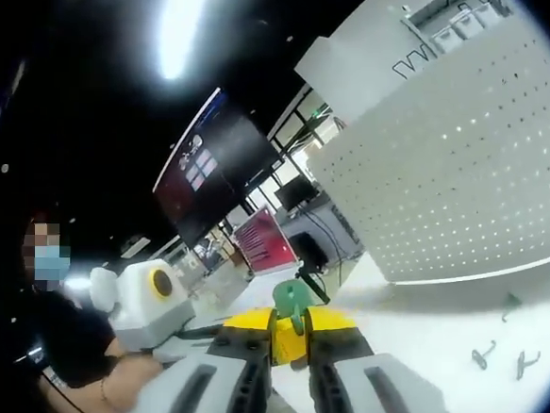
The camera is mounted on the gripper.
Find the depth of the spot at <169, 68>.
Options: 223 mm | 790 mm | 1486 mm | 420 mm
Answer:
1486 mm
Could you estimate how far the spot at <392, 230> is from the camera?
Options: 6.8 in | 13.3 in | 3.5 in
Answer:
13.3 in
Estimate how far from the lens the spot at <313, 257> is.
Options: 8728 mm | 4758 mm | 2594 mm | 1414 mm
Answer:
2594 mm
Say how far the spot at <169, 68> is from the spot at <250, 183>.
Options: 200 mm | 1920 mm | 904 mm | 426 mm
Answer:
1920 mm
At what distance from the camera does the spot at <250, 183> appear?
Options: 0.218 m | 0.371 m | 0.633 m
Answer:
0.633 m
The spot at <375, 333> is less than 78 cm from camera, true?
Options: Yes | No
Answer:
Yes
